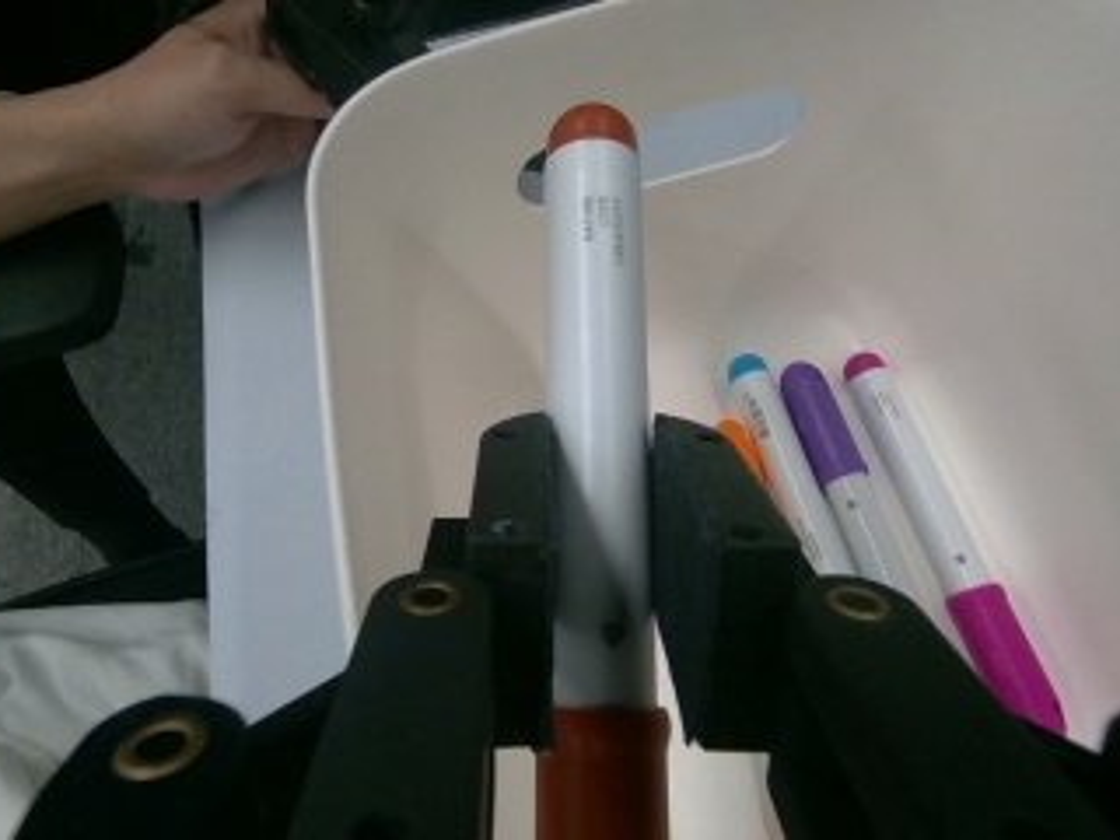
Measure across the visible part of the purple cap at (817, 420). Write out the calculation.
True size ≈ 4.3 cm
Opposite edges: (791, 364), (843, 475)
Apparent size = √((843 - 791)² + (475 - 364)²) = 123 px
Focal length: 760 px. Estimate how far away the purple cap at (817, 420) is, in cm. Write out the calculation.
Distance from the camera = focal length × true size / apparent size = 760 × 4.3 / 123 = 26.6 cm
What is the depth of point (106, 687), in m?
0.349
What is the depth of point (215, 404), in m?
0.322
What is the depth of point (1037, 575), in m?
0.236
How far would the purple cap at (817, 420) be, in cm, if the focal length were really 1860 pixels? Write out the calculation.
Distance from the camera = focal length × true size / apparent size = 1860 × 4.3 / 123 = 65.0 cm
